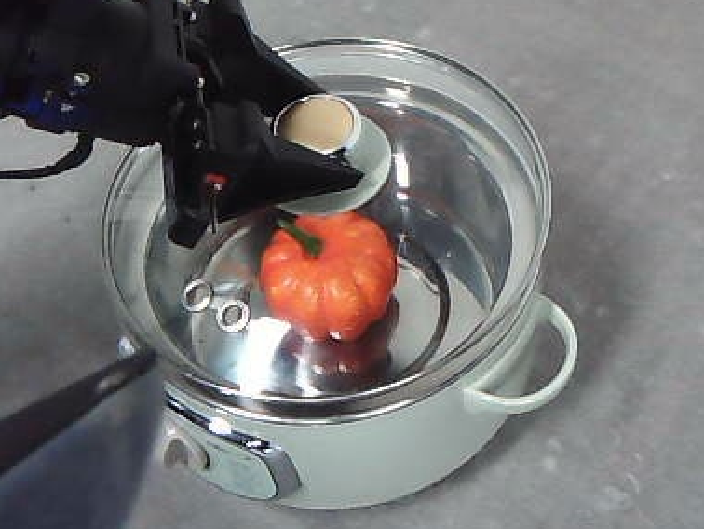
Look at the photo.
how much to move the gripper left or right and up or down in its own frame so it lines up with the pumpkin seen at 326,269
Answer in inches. left: 3.0 in; down: 5.3 in
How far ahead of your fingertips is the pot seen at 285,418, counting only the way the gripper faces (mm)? 220 mm
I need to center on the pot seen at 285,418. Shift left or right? left
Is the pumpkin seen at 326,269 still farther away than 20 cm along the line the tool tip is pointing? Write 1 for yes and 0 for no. 1
